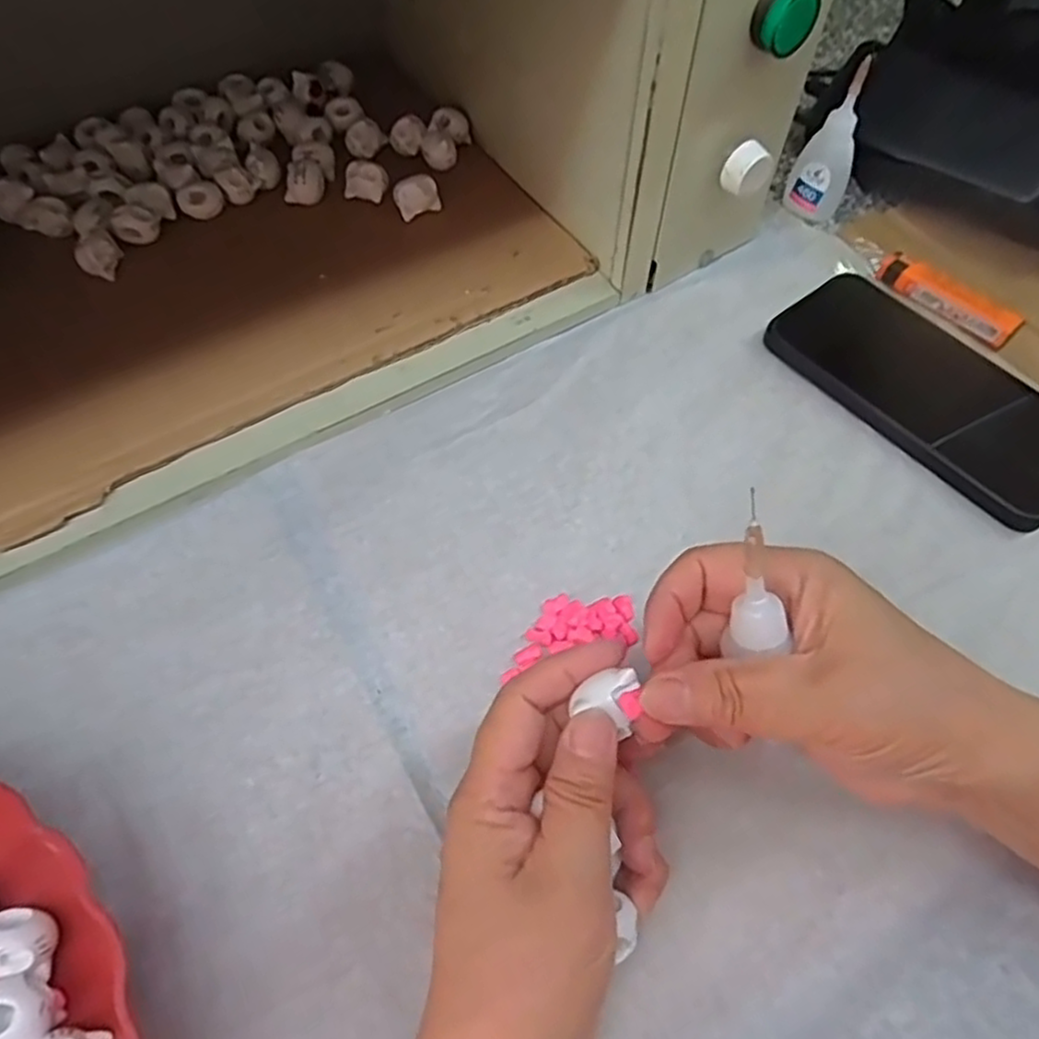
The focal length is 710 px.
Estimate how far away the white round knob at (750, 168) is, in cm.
37.0
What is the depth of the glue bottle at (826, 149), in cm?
42.8
